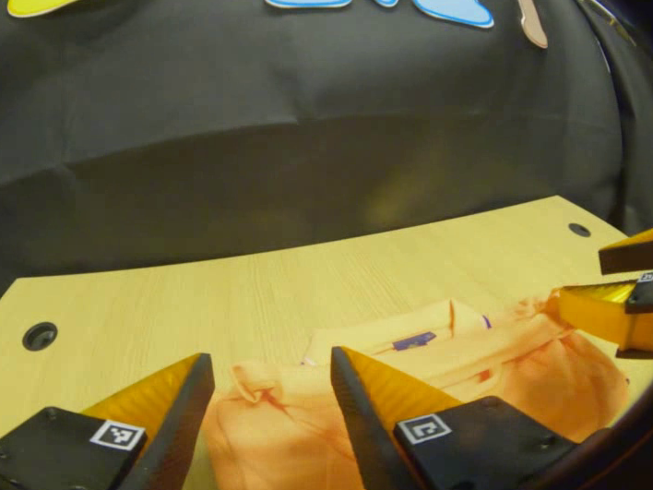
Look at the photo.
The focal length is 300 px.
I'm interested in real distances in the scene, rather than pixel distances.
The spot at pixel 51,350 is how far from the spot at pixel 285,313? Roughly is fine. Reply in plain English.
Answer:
roughly 0.27 m
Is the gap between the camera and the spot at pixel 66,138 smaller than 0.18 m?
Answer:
No
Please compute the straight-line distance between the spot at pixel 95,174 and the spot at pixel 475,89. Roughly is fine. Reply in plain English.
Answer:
That's roughly 0.56 m.
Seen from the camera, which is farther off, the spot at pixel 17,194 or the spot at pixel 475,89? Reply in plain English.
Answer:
The spot at pixel 475,89 is further away.
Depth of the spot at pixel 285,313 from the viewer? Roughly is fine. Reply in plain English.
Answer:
0.30 m or so.
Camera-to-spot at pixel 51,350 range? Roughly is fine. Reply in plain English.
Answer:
It's roughly 0.19 m from the lens.
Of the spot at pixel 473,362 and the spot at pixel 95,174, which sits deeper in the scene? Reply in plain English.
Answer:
The farther one is the spot at pixel 95,174.
